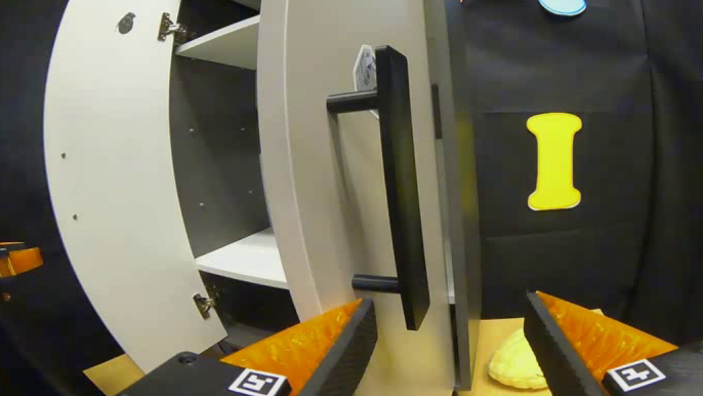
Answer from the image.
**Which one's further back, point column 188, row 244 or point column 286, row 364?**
point column 188, row 244

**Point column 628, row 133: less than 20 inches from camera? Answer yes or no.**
no

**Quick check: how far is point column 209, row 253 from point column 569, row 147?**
38 inches

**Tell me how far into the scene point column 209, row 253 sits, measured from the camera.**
25 inches

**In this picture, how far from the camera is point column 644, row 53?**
23 inches

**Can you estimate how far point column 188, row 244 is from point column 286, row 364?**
22 inches

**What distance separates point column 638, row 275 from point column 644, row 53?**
32 inches

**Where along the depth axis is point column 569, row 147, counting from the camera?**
30 inches

